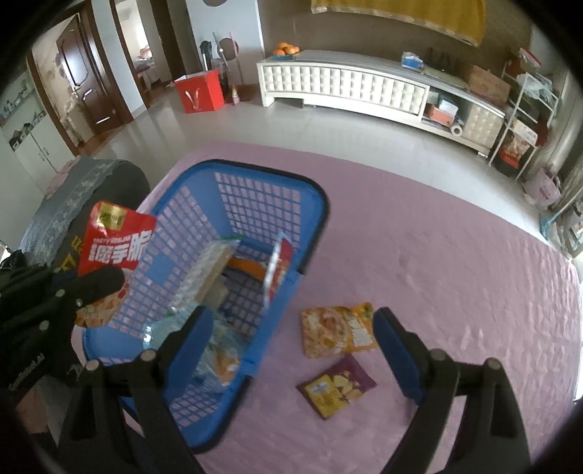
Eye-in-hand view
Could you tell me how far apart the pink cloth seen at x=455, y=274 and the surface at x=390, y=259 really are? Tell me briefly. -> Approximately 11.7cm.
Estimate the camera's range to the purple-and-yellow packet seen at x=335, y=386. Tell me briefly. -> Around 22.0cm.
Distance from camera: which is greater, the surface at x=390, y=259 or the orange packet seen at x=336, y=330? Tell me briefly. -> My answer is the surface at x=390, y=259.
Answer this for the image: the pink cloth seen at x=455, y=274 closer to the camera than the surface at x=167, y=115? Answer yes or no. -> yes
